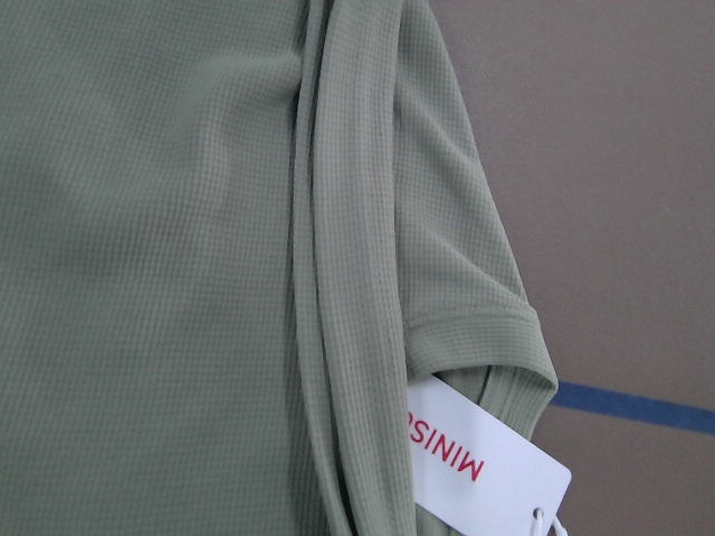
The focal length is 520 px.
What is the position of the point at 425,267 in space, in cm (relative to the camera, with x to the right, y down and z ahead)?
(2.5, 0.0, 19.9)

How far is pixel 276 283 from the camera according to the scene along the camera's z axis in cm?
18.4

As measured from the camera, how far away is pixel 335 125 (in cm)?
20.2

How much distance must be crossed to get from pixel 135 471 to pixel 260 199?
9.9cm

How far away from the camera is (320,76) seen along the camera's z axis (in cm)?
20.6

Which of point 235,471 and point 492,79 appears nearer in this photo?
point 235,471

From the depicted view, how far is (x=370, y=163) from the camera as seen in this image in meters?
0.20

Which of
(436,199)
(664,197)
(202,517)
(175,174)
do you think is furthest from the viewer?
(664,197)

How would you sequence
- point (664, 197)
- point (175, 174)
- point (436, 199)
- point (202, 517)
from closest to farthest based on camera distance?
point (202, 517), point (175, 174), point (436, 199), point (664, 197)

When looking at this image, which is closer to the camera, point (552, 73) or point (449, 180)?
point (449, 180)

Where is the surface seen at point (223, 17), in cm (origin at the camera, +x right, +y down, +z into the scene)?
(-5.3, -9.9, 20.4)

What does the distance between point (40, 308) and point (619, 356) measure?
8.44 inches

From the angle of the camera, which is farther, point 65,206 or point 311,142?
point 311,142

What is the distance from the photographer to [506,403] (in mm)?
192

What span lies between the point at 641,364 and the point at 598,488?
2.11 inches

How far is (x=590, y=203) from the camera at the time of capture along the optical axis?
225 mm

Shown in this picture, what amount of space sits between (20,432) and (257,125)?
12.8 centimetres

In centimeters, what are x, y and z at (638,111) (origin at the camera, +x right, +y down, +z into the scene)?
(13.2, -7.3, 24.3)

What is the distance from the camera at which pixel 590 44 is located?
0.25m

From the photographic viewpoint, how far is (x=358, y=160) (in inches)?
7.93

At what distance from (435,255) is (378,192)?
33 mm

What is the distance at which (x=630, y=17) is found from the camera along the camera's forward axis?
0.26m

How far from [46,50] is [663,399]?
27.4 cm
